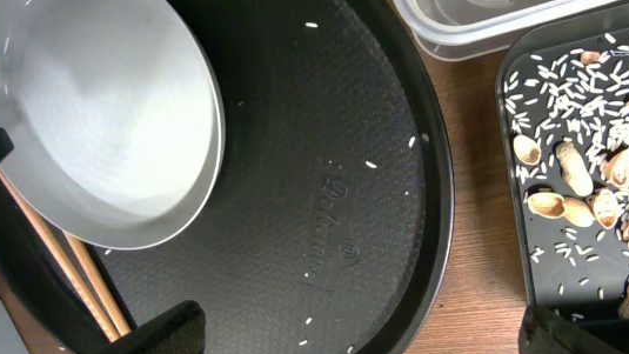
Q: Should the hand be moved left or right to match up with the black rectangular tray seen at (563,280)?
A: Right
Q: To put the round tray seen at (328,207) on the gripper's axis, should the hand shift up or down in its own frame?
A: Down
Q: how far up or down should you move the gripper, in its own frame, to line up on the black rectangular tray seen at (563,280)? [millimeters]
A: 78 mm down
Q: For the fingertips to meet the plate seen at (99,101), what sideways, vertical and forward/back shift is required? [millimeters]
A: 183 mm left, 13 mm up, 189 mm forward
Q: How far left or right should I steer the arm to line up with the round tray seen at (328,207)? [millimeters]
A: 21 mm left
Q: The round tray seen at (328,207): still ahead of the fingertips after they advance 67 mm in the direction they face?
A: Yes
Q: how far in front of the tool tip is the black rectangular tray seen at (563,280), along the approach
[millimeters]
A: 113 mm
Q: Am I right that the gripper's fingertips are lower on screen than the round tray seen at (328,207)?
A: Yes
